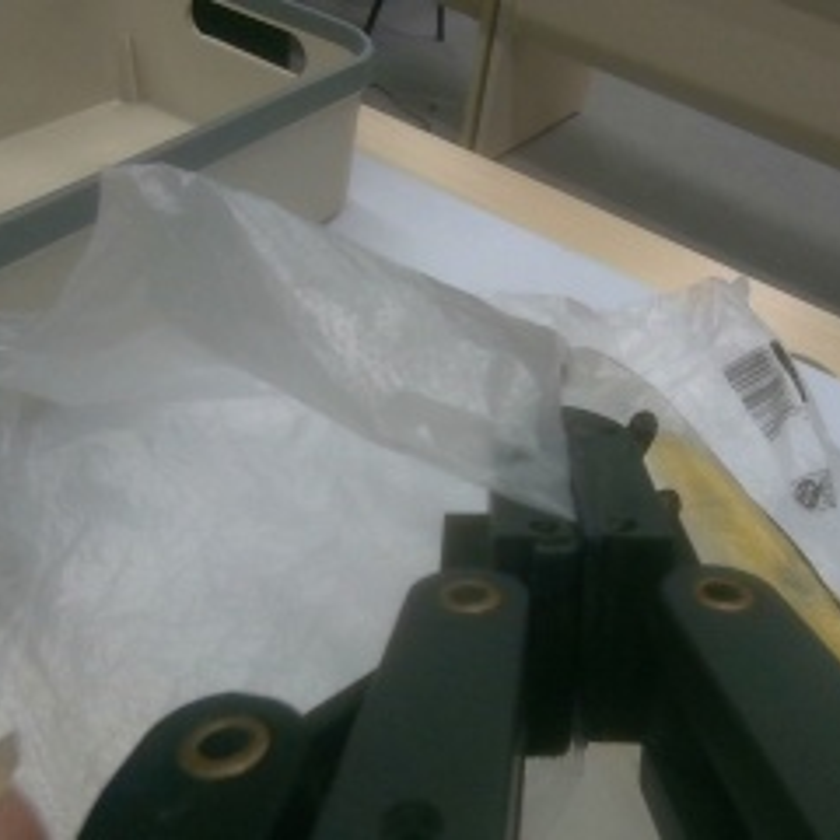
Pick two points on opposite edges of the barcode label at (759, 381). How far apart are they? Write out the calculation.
Physical size ≈ 3.4 cm
Opposite edges: (746, 355), (782, 427)
Apparent size = √((782 - 746)² + (427 - 355)²) = 80 px
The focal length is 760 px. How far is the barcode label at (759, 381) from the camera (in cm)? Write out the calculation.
Depth = focal length · physical size / apparent size = 760 · 3.4 / 80 = 32.3 cm
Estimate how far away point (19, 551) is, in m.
0.24
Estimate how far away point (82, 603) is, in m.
0.23
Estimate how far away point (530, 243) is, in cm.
44.8
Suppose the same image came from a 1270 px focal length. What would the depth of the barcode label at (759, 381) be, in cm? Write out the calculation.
Depth = focal length · physical size / apparent size = 1270 · 3.4 / 80 = 54.0 cm
